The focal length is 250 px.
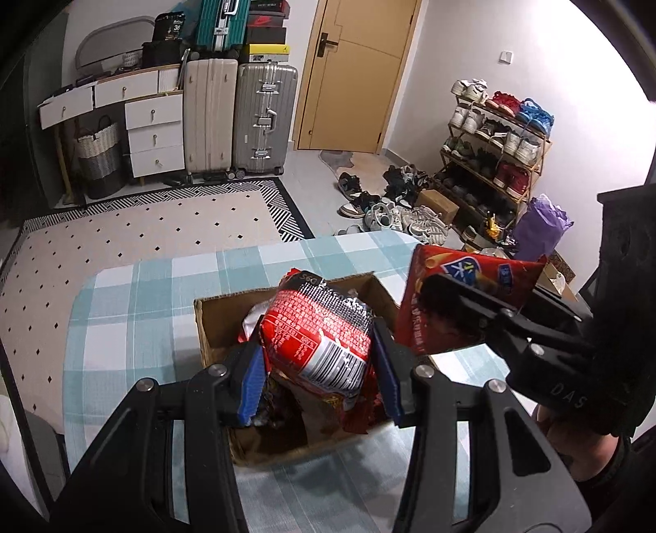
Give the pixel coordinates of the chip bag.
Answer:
[472, 283]

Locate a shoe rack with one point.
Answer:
(498, 152)

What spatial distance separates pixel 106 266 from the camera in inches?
39.92

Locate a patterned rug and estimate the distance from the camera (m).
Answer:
[135, 246], 1.178 m

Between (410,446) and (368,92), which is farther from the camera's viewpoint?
(368,92)

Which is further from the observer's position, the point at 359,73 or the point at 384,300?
the point at 359,73

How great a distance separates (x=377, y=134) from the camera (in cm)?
303.3

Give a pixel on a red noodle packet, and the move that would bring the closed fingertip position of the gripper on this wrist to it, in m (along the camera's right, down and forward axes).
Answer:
[318,332], offset (-0.001, -0.001, -0.017)

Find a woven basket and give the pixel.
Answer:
(99, 162)

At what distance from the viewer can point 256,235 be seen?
1.474 metres

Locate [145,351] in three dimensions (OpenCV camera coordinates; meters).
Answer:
(-0.268, 0.142, 0.296)

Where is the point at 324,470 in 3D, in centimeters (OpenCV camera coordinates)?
(0.3, 26.9, 23.8)

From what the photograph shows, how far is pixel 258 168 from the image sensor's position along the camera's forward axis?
74.10 inches

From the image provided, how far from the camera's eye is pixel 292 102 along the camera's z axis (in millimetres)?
1603

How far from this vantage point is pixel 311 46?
1.895 meters

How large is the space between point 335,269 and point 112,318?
1.459ft

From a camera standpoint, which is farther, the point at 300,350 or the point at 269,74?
the point at 269,74

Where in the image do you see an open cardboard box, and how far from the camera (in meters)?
(213, 324), 0.288 meters

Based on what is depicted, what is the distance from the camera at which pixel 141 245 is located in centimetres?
119.2

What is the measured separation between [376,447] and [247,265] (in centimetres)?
38.9

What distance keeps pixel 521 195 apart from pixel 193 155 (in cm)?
240.1

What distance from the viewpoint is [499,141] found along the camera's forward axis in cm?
136.0

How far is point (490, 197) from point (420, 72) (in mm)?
1953
